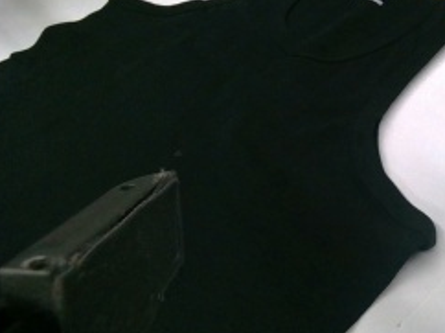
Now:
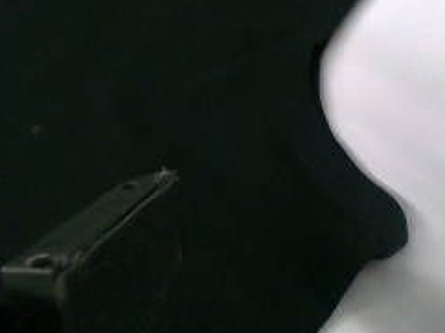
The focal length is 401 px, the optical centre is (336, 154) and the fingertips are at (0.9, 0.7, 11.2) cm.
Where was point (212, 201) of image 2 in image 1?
[309, 212]
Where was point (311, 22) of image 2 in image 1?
[372, 103]
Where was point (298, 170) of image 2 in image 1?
[367, 196]
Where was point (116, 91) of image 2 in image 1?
[235, 133]
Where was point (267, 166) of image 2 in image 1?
[346, 192]
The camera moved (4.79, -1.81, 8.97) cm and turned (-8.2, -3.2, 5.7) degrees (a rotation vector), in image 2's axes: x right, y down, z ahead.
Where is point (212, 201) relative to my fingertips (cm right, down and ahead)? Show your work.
Match in image 1: (309, 212)
Lens distortion: small
With the camera's turn undone = (309, 212) rotated by (8.2, 3.2, -5.7) degrees = (335, 155)
Disparity in x = 335 - 212 = 123 px
Pixels from centre = 335 - 336 = -1 px
Depth = (focal length × move right - pixels from centre × move ahead) / disparity = (401 × 4.79 - (-1) × 8.97) / 123 = (1920.79 - (-8.97)) / 123 = 1929.76 / 123 = 15.7 cm
Right of the camera = (x - centre x) × depth / focal length = (212 - 336) × 15.7 / 401 = -4.9 cm
Down from the camera = (y - centre y) × depth / focal length = (201 - 154) × 15.7 / 401 = 1.8 cm
Offset = (right, down, depth) - fingertips = (-4.9, 1.8, 15.7) - (0.9, 0.7, 11.2) = (-5.8, 1.1, 4.5) cm
Between the fingers? no
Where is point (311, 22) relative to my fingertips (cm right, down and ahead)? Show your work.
Match in image 1: (372, 103)
Lens distortion: small
With the camera's turn undone = (372, 103) rotated by (8.2, 3.2, -5.7) degrees = (388, 38)
Disparity in x = 388 - 311 = 77 px
Pixels from centre = 388 - 336 = 52 px
Depth = (focal length × move right - pixels from centre × move ahead) / disparity = (401 × 4.79 - 52 × 8.97) / 77 = (1920.79 - 466.44) / 77 = 1454.35 / 77 = 18.9 cm
Right of the camera = (x - centre x) × depth / focal length = (311 - 336) × 18.9 / 401 = -1.2 cm
Down from the camera = (y - centre y) × depth / focal length = (22 - 154) × 18.9 / 401 = -6.2 cm
Offset = (right, down, depth) - fingertips = (-1.2, -6.2, 18.9) - (0.9, 0.7, 11.2) = (-2.1, -6.9, 7.7) cm
Between the fingers? no
